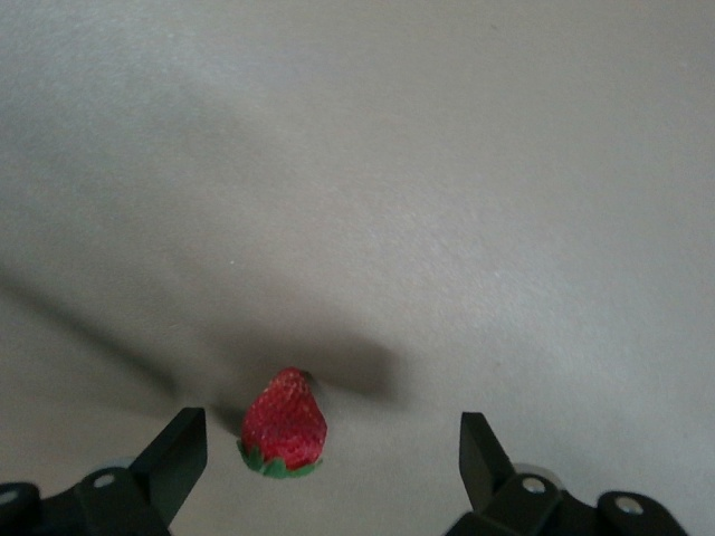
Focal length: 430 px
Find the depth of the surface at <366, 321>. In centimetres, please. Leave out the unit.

16.8

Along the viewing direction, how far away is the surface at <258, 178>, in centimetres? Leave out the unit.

15.4

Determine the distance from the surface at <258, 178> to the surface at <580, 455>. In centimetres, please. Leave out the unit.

18.0

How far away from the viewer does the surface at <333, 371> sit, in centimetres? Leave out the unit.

16.8

